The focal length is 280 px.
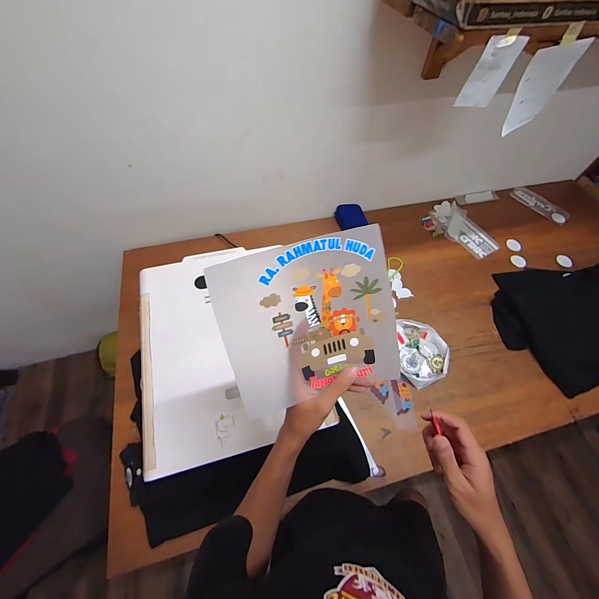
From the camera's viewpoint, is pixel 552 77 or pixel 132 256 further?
pixel 132 256

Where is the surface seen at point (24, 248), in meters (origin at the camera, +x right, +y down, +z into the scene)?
(-1.341, -0.247, 1.377)

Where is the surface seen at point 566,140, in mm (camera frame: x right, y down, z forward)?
(1130, -673, 1192)

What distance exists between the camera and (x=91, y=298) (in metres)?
1.706

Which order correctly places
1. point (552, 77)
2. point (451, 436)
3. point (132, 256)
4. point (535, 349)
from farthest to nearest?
point (132, 256) > point (535, 349) > point (552, 77) > point (451, 436)

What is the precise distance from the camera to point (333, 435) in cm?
70.4

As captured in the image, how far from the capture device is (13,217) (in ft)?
4.277

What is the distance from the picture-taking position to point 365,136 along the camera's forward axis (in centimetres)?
93.6

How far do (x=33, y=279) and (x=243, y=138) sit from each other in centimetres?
137.2

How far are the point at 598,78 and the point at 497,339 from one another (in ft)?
3.312

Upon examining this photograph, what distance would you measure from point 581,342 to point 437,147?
808 millimetres

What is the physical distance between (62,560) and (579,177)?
8.360 feet

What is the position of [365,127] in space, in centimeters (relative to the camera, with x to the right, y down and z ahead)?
(21.4, -55.7, 91.3)

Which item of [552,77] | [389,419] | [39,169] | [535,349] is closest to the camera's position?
[552,77]

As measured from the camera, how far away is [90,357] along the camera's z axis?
5.243 ft

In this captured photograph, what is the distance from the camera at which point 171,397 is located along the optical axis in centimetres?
61.6

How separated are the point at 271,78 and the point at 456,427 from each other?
0.920 metres

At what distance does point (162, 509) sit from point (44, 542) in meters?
0.500

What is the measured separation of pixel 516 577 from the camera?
31.6 cm

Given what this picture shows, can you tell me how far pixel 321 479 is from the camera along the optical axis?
67.4 centimetres

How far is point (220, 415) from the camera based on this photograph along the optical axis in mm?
602

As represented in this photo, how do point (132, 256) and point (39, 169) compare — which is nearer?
point (132, 256)
